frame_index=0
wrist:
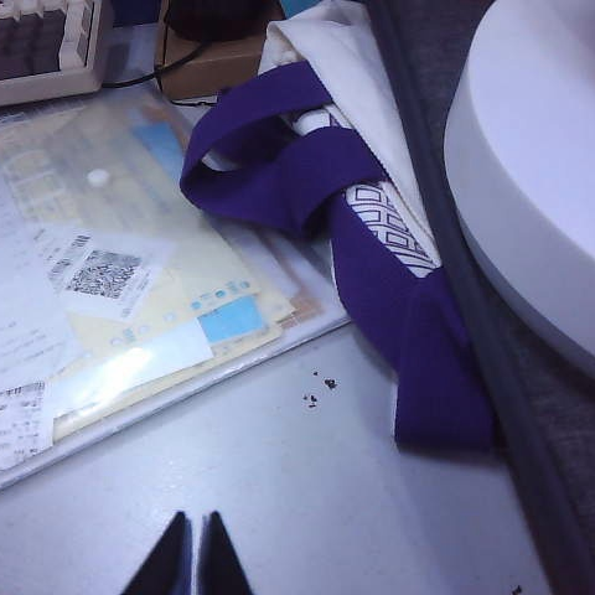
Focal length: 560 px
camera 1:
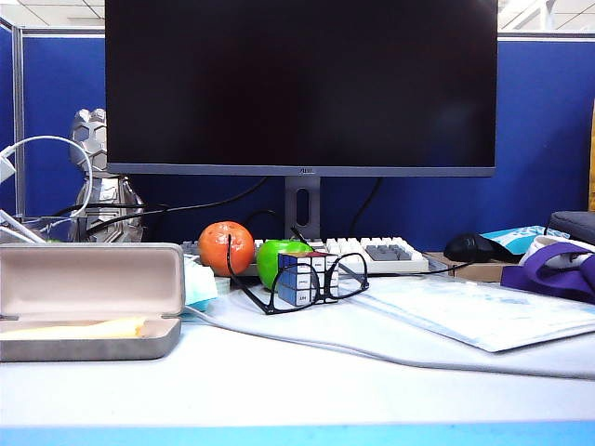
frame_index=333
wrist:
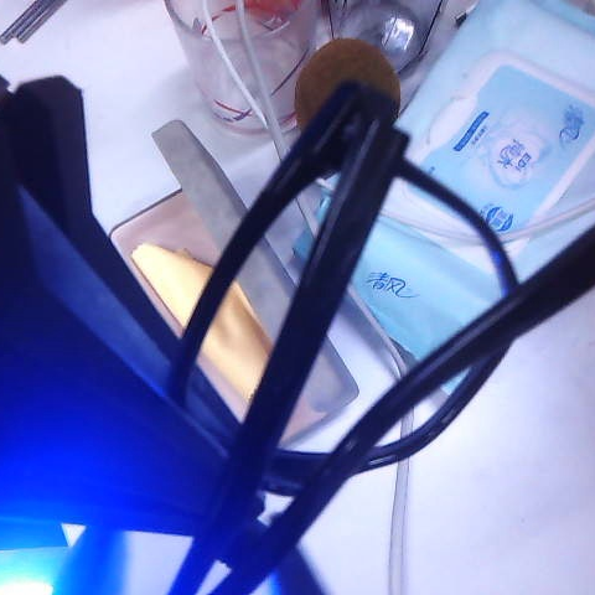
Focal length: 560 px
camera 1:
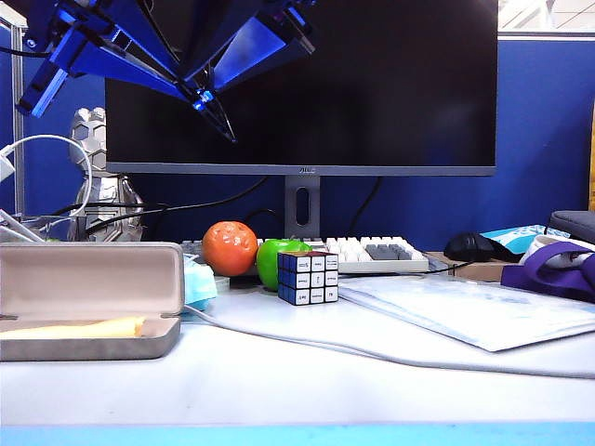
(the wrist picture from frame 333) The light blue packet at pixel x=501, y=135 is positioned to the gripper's right.
